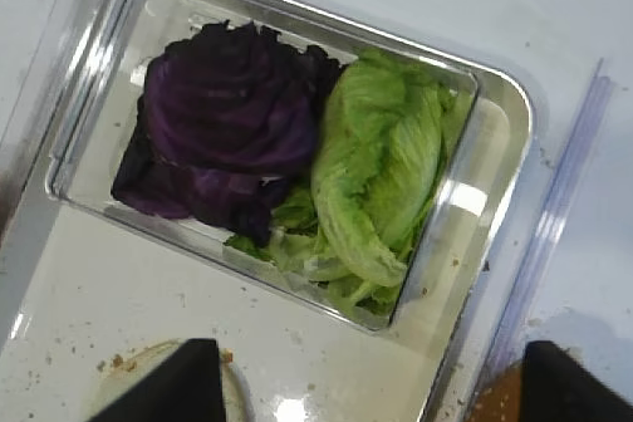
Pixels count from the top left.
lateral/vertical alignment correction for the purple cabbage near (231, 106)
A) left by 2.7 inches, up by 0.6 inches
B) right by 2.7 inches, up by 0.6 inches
A
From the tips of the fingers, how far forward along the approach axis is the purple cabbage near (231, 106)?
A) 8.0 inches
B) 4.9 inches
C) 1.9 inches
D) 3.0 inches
A
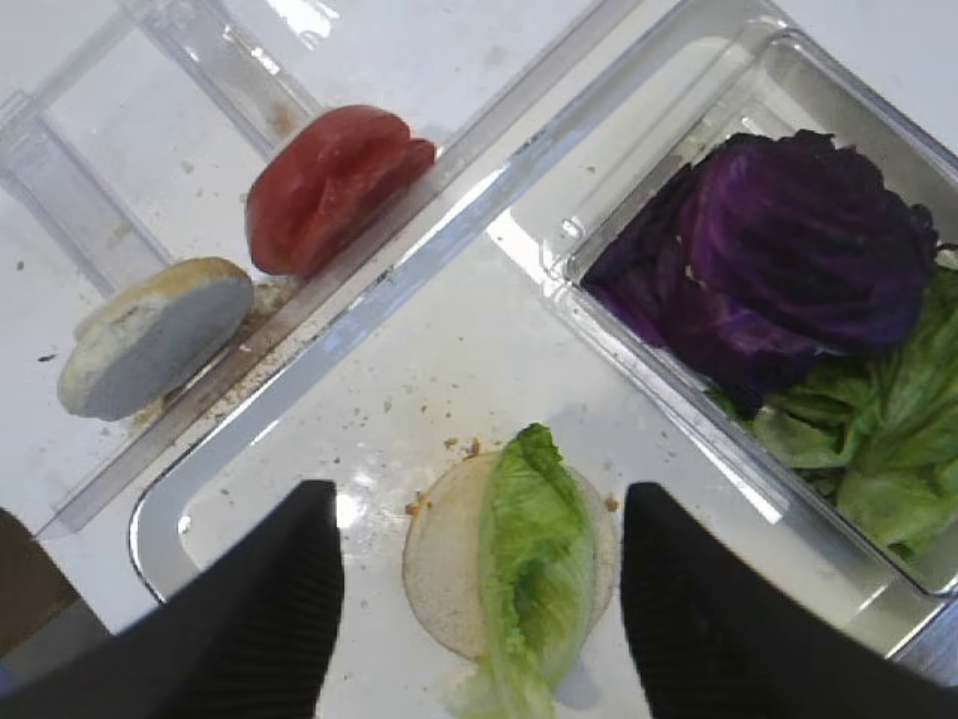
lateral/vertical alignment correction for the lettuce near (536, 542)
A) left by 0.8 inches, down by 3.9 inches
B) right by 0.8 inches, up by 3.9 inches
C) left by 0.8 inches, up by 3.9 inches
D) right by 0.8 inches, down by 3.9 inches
D
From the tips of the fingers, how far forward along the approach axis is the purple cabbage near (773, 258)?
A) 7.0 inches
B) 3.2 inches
A
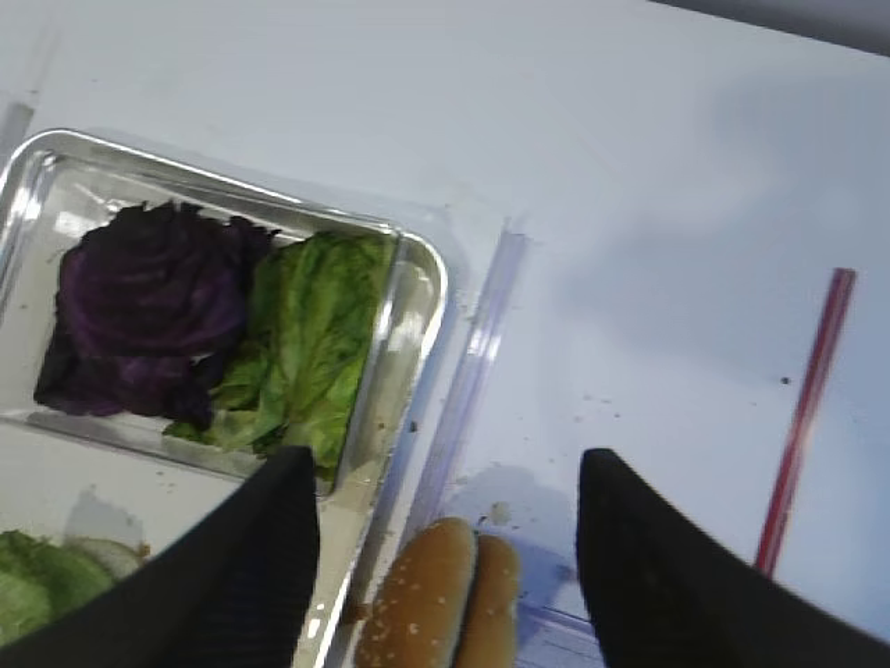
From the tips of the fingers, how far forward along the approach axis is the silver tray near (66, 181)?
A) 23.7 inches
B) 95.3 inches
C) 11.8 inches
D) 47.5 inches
C
